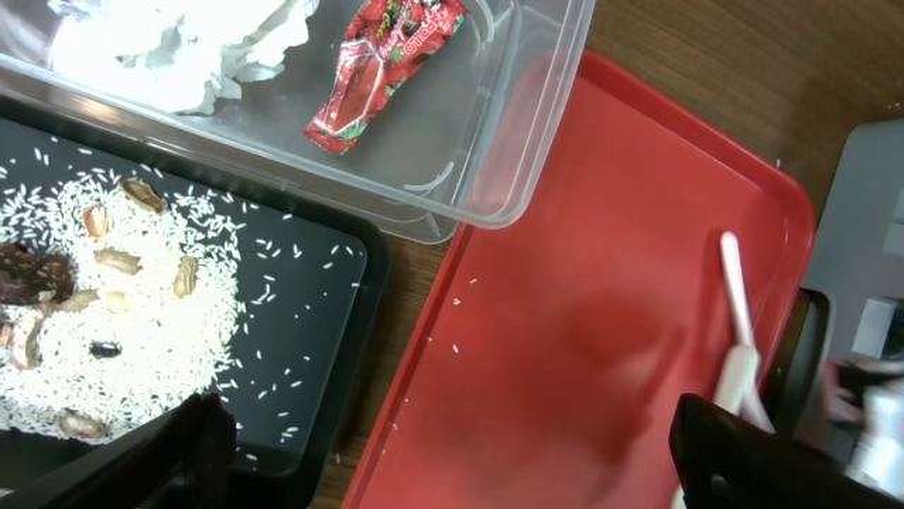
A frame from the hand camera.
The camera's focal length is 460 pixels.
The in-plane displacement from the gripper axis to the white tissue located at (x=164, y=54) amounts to 16.0 cm to the left and 6.2 cm up.
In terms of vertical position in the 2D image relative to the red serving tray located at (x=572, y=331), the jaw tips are further down.
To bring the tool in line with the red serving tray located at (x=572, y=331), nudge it right.
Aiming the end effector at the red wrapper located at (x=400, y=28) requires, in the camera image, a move up.
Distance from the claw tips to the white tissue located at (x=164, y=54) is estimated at 26.7 cm.
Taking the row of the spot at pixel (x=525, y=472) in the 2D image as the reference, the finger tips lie above it.
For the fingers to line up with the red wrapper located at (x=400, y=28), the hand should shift 3.3 cm to the left.
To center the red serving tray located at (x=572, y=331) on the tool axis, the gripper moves 9.1 cm to the right and 13.2 cm down.
